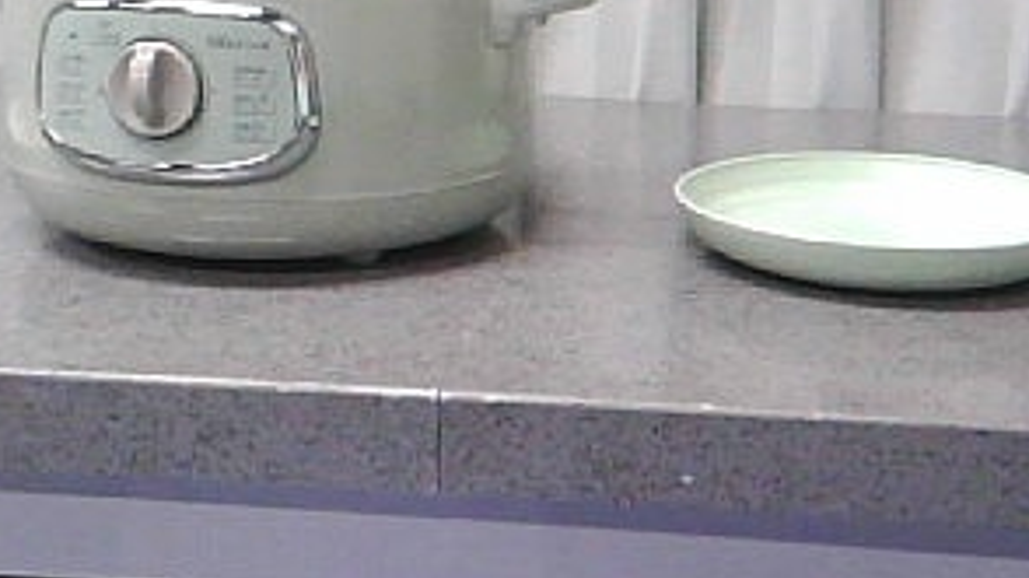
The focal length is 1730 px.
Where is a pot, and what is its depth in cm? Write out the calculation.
Pixel: (201, 106)
Endpoints: (6, 82), (527, 105)
Size in pixels = sqrt((527 - 6)**2 + (105 - 82)**2) = 522 px
Real size ~ 22.8 cm
Distance from the camera = focal length * real size / size in pixels = 1730 * 22.8 / 522 = 75.6 cm
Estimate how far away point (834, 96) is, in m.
1.224
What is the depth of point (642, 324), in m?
0.713
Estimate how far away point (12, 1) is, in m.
0.761
